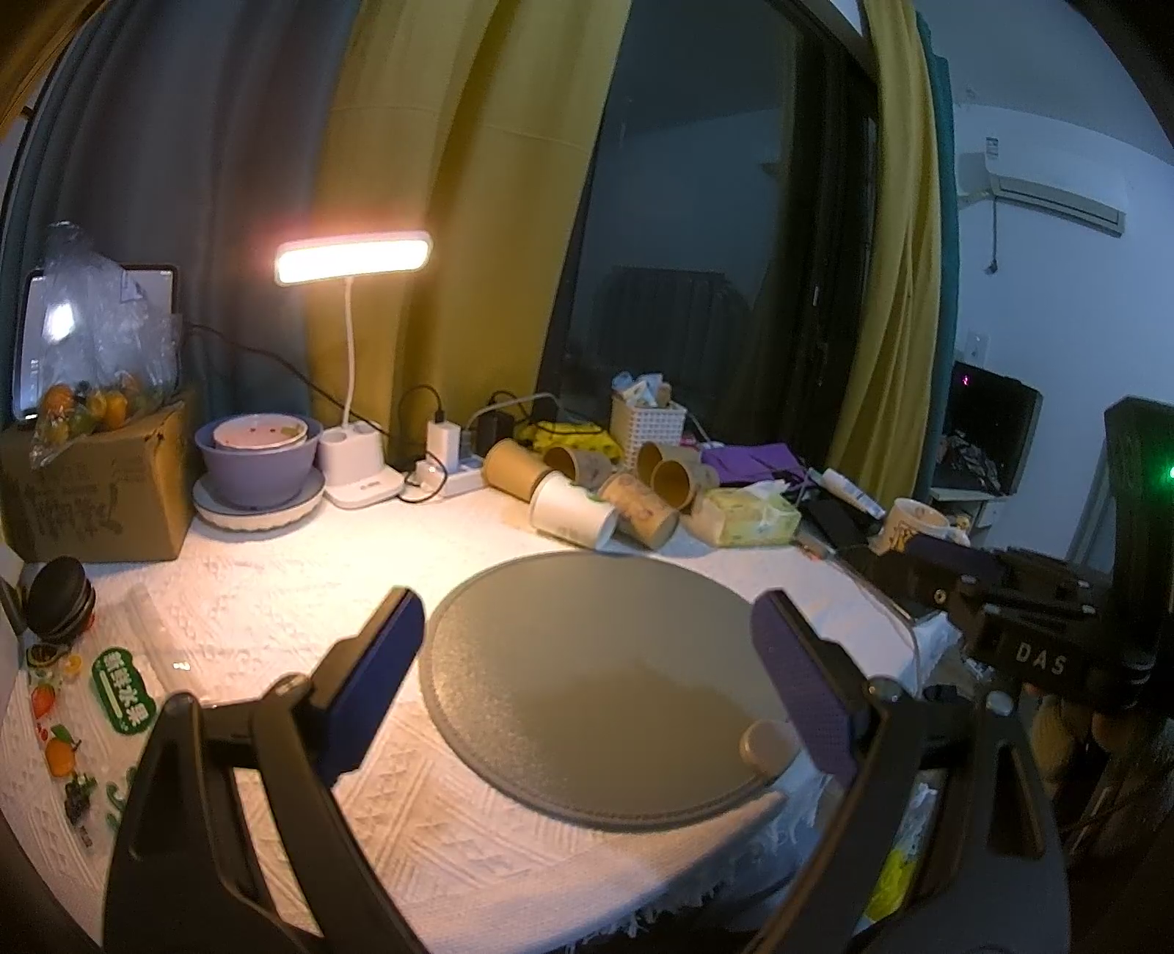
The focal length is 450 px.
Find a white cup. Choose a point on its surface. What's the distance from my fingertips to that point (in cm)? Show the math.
Where the fingertips would meet: at (583, 593), depth ≈ 13.1 cm
White cup: at (564, 511), depth ≈ 48.6 cm
Ahead = object depth - fingertip depth = 48.6 - 13.1 = 35.5 cm
Right of the fingertips ≈ -2.1 cm
Down from the fingertips ≈ 0.4 cm
Straight-line distance = √(ahead² + right² + down²) = √(35.5² + (-2.1)² + 0.4²) = 35.6 cm
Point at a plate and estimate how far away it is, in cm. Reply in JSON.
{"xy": [221, 514], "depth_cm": 35.6}
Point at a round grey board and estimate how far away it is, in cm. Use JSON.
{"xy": [601, 687], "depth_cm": 30.4}
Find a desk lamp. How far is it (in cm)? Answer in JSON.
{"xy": [356, 472], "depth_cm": 52.3}
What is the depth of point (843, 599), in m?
0.45
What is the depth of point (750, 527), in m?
0.53
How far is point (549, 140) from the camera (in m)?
0.48
